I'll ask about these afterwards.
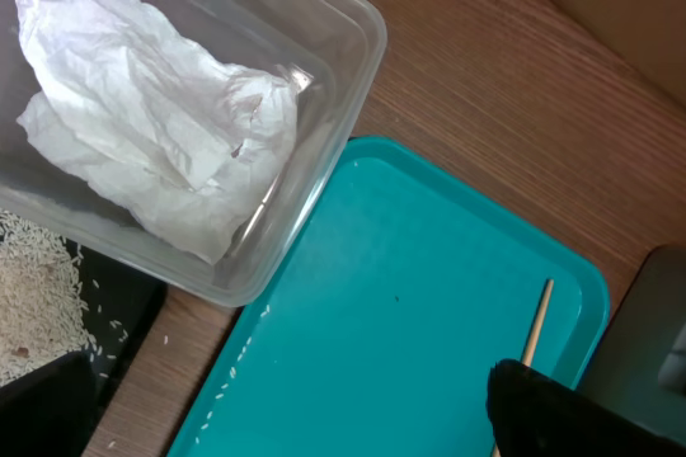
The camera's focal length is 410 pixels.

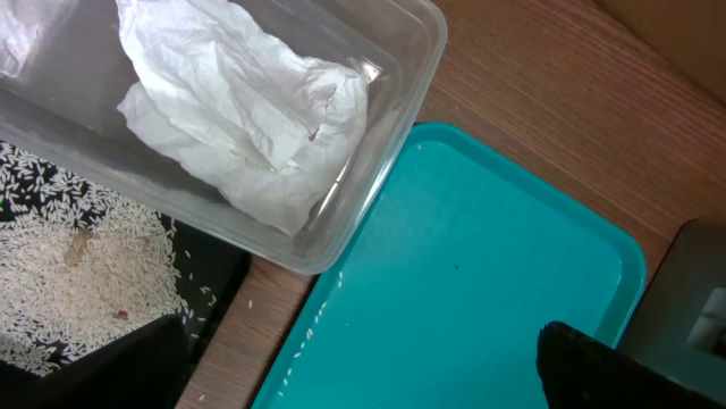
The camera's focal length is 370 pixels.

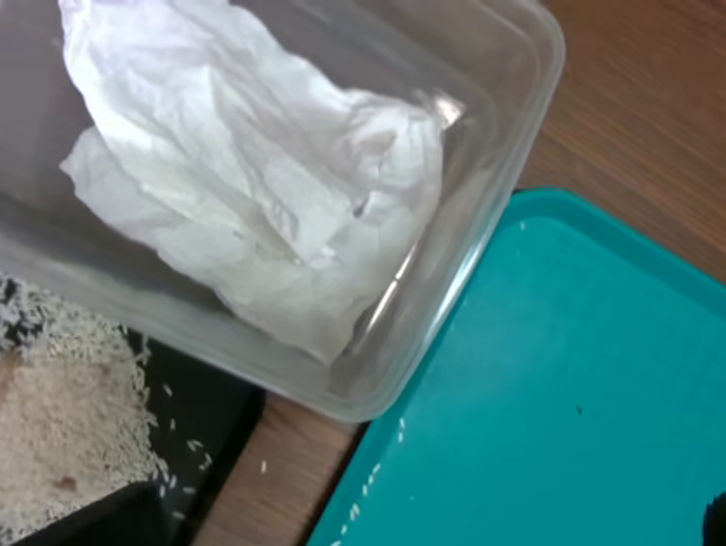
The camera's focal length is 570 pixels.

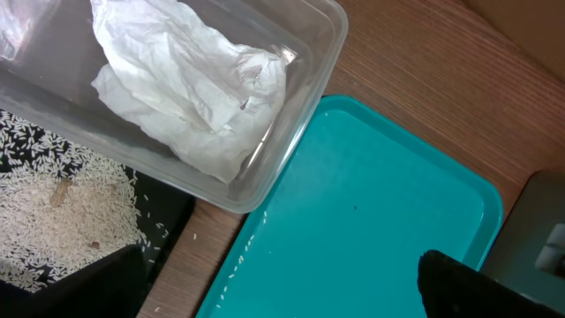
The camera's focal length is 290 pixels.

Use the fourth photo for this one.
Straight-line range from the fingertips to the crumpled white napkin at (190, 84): 201 mm.
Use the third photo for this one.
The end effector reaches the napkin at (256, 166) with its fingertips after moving 80 mm to the left, 22 mm up and 182 mm forward.
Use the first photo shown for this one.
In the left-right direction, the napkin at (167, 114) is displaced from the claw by 76 mm to the left.
